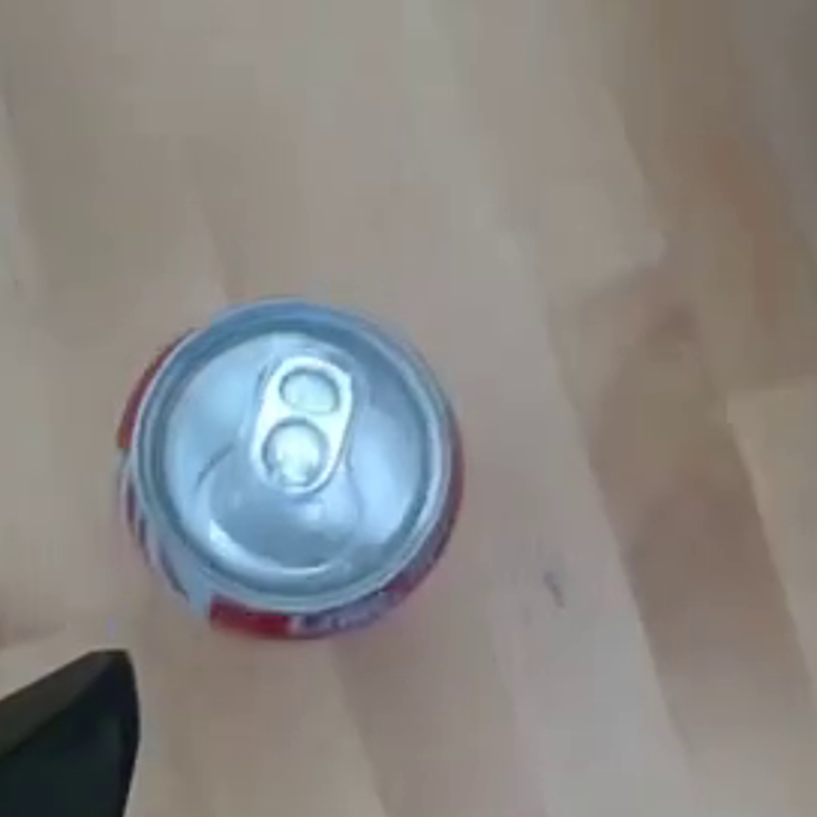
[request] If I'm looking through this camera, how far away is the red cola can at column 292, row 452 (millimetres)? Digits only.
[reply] 159
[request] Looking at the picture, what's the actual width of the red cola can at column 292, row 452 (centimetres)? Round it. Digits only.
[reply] 6
